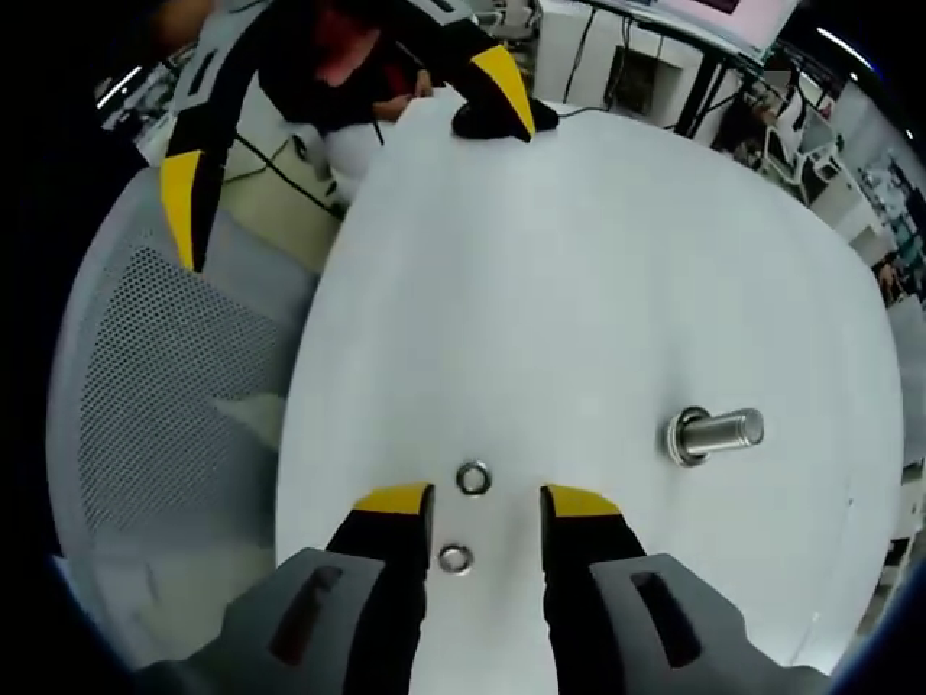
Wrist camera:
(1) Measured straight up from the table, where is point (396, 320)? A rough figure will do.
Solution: 0 cm
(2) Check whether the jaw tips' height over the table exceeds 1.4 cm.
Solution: yes
